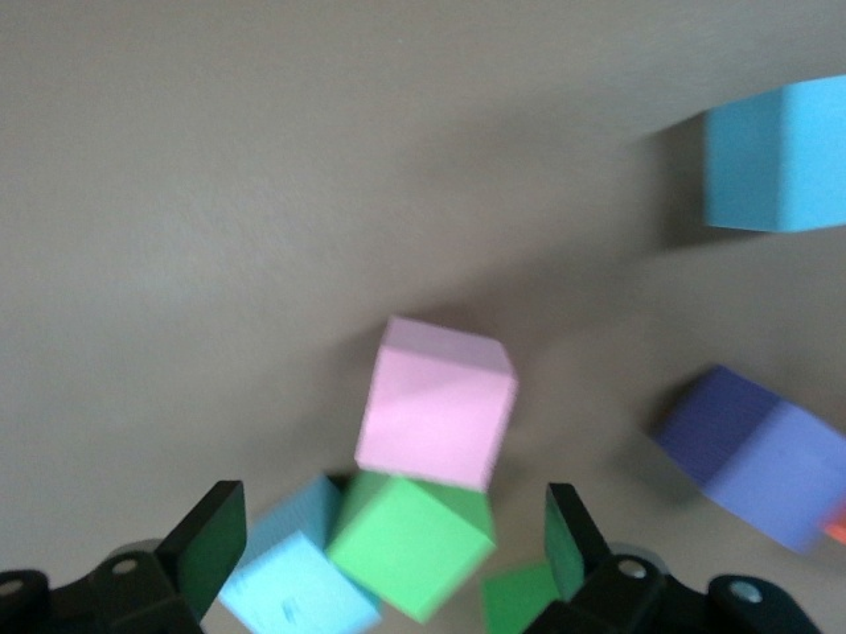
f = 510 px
What is the separation between the fingertips and the green block at (413, 544)?
[a] 231 mm
[b] 106 mm
Answer: [b] 106 mm
gripper pushed 200 mm where it points... still short of the light blue block at (291, 583)?
[a] Yes
[b] No
Answer: [b] No
How far is the light blue block at (291, 583) laterally from where the fingertips are?
[a] 59 mm to the left
[b] 59 mm to the right
Answer: [a] 59 mm to the left
wrist camera: gripper needs up or down to point at the light blue block at (291, 583)?
[a] up
[b] down
Answer: [b] down
